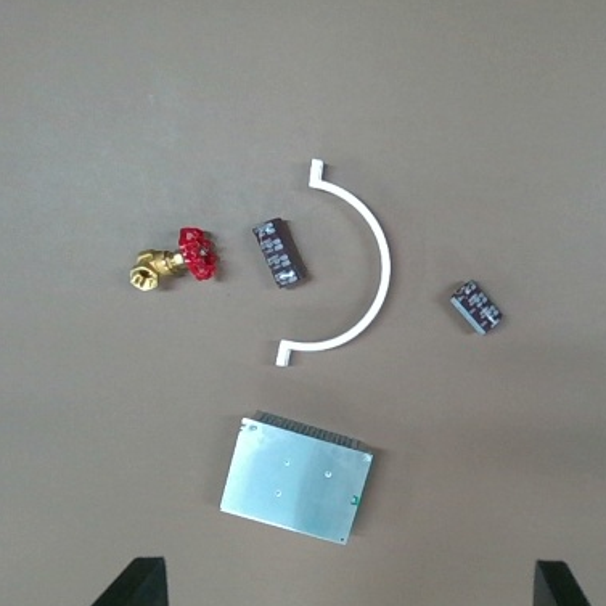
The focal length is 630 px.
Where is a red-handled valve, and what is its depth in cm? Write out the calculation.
Location: (196, 256)
Edge pixels: (135, 264), (214, 249)
Size in the image = sqrt((214 - 135)**2 + (264 - 249)**2) = 80 px
Actual size ~ 7.4 cm
Depth = focal length * actual size / size in the image = 630 * 7.4 / 80 = 58.3 cm
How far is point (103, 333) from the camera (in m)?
0.620
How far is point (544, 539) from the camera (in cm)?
65.6
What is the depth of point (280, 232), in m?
0.582
